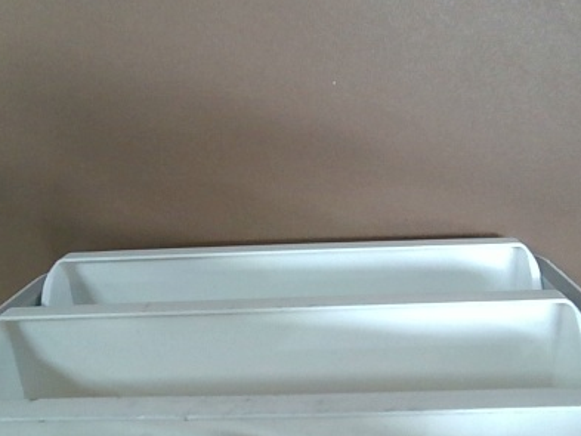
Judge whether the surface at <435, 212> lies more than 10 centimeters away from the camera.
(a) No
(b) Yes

b

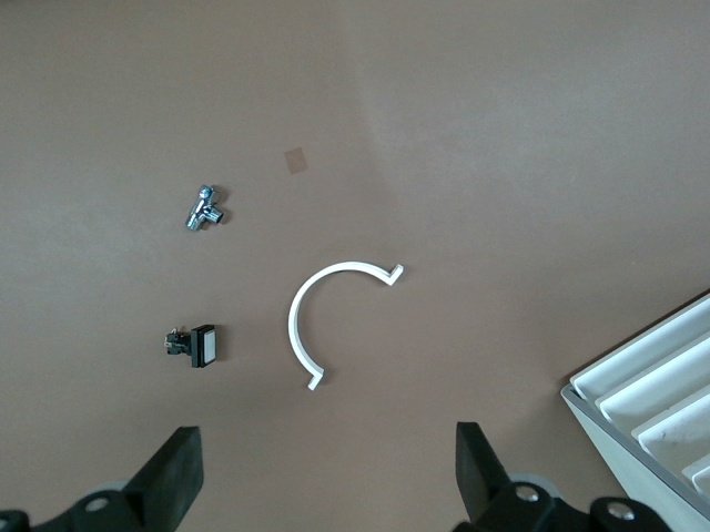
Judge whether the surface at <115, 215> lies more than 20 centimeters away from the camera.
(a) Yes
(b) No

a

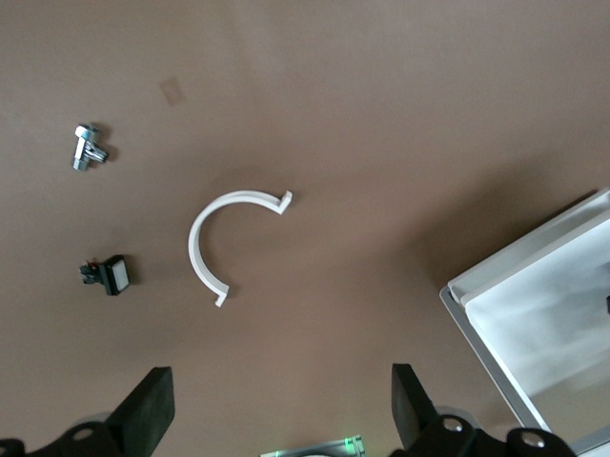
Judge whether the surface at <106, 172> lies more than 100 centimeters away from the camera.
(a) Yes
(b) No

b

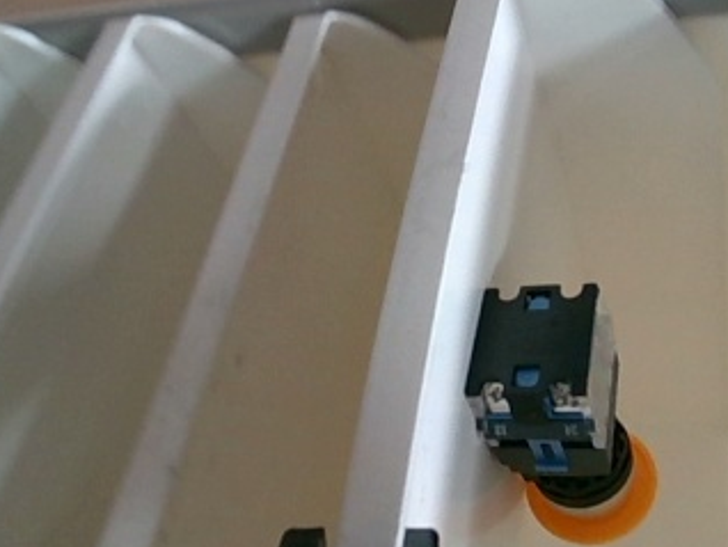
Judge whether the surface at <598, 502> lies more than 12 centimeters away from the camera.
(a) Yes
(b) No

a

